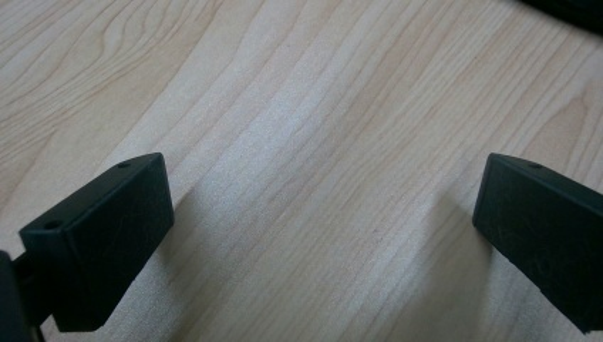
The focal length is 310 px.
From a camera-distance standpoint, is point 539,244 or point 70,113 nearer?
point 539,244

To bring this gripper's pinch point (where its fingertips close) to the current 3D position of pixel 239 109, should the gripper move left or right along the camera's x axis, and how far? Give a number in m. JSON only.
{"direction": "left", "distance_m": 0.027}

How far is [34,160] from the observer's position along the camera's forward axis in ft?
0.336

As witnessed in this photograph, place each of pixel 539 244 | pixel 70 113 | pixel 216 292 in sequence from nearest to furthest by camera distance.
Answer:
1. pixel 539 244
2. pixel 216 292
3. pixel 70 113

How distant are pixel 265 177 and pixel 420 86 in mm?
67

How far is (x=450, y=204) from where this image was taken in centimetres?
9.7

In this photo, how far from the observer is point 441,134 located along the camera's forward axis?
0.107 metres

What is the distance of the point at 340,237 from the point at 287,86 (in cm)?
5.8

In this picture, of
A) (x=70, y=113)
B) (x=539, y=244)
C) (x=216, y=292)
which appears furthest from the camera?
(x=70, y=113)

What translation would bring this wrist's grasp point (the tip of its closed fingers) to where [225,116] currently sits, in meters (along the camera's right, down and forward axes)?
(-0.032, -0.015, 0.002)

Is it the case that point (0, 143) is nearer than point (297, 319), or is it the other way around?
point (297, 319)

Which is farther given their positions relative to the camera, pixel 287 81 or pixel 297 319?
pixel 287 81

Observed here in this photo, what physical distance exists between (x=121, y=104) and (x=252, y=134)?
5.0cm

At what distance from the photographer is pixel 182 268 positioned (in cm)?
9.0

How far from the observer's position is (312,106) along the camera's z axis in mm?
111

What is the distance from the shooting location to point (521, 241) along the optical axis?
7.1cm

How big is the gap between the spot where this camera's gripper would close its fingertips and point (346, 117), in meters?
0.018

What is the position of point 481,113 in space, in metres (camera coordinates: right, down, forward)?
(0.065, -0.021, 0.111)

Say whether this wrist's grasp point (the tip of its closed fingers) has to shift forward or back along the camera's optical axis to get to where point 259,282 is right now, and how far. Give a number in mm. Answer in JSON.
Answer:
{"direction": "back", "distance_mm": 20}

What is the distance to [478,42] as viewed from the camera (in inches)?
4.88

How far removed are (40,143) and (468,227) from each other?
144 mm

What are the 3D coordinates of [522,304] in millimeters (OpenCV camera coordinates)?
(62, 37, 86)

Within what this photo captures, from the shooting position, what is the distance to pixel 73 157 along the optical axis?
0.337 feet

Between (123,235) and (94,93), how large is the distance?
74mm

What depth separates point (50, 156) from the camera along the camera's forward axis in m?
0.103

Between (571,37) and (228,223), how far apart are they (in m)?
0.153

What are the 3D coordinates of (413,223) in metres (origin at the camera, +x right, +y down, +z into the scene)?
(0.034, 0.016, 0.095)
